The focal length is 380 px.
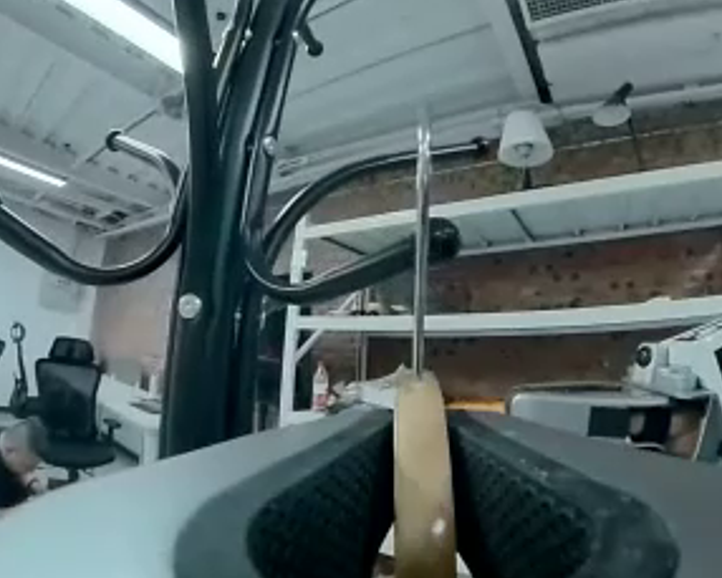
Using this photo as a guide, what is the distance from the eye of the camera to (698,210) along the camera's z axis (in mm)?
1223

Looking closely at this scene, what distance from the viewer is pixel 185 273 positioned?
0.19 m

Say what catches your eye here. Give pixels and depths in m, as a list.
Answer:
- rack [200,94]: 0.162 m

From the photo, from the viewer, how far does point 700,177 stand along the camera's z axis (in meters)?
0.93

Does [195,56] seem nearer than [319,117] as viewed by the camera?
Yes

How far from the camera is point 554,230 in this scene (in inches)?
63.16

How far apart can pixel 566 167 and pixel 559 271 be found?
1.850 feet

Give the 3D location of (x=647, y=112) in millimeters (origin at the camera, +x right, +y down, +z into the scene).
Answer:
(1488, -889, 1524)

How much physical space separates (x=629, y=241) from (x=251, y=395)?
1.89m

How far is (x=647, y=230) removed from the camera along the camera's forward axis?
146.1 cm

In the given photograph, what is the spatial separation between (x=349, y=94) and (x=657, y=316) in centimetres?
212.6

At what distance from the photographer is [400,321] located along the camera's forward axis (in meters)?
1.47

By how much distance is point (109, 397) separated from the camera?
2.86 metres

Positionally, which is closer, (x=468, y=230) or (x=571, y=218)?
(x=571, y=218)

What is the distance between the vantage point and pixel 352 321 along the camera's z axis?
5.220 ft

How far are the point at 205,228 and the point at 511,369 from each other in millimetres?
1843

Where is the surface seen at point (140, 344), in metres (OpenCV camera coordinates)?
(-2.329, 0.629, 3.835)

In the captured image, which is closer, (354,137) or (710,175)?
(710,175)
